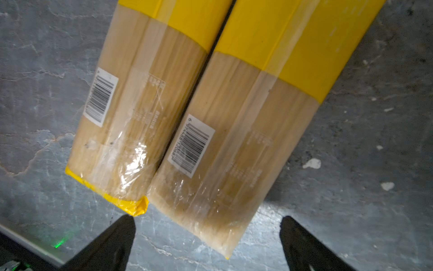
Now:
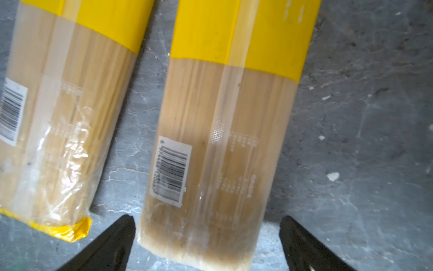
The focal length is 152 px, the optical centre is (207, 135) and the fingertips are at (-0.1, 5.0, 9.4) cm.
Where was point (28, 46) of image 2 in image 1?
[122, 42]
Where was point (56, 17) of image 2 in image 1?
[150, 19]
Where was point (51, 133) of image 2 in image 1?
[134, 119]
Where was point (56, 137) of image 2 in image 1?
[137, 122]
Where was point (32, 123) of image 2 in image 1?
[117, 108]
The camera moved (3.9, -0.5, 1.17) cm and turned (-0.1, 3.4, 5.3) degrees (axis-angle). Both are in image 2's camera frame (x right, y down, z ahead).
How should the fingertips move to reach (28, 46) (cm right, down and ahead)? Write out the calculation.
Same point in image 1: (122, 42)
Lens distortion: small
Without the rotation = (122, 42) rotated by (0.1, -3.4, -5.3) degrees = (101, 47)
Parallax in x = 101 - 28 = 73 px
Pixels from centre = 101 - 207 = -106 px
Depth = (focal length * move right - pixels from centre * move ahead) / parallax = (152 * 3.9 - (-106) * 1.17) / 73 = (592.8 - (-124.02)) / 73 = 716.82 / 73 = 9.8 cm
Right of the camera ≈ -11.6 cm
Down from the camera ≈ -5.4 cm
Offset = (right, down, depth) - fingertips = (-11.6, -5.4, 9.8) - (-0.1, 5.0, 9.4) = (-11.5, -10.4, 0.4) cm
Is that point where the fingertips would close? no
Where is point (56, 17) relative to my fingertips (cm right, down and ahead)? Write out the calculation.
Same point in image 1: (150, 19)
Lens distortion: small
Without the rotation = (150, 19) rotated by (0.1, -3.4, -5.3) degrees = (128, 22)
Parallax in x = 128 - 56 = 72 px
Pixels from centre = 128 - 207 = -79 px
Depth = (focal length * move right - pixels from centre * move ahead) / parallax = (152 * 3.9 - (-79) * 1.17) / 72 = (592.8 - (-92.43)) / 72 = 685.23 / 72 = 9.5 cm
Right of the camera ≈ -9.5 cm
Down from the camera ≈ -6.9 cm
Offset = (right, down, depth) - fingertips = (-9.5, -6.9, 9.5) - (-0.1, 5.0, 9.4) = (-9.4, -11.9, 0.1) cm
Is that point where the fingertips would close? no
